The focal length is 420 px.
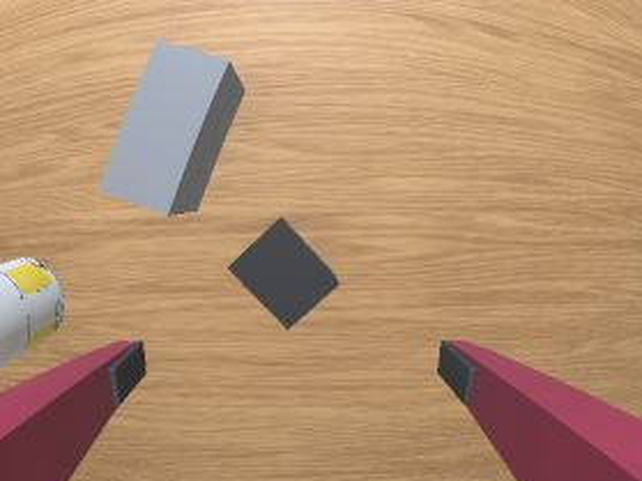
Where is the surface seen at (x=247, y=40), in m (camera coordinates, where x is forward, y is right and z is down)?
(0.257, -0.047, -0.137)

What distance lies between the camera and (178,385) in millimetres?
280

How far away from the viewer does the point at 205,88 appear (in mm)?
197

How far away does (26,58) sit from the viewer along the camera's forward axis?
246 mm

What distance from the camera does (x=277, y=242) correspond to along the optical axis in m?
0.242

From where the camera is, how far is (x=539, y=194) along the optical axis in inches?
10.99

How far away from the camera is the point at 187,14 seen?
25.2 cm

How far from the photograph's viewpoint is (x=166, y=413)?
0.282 metres

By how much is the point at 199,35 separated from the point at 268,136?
89 millimetres

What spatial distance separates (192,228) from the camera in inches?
10.58

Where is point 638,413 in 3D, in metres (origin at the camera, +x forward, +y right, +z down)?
(0.309, 0.326, 0.159)

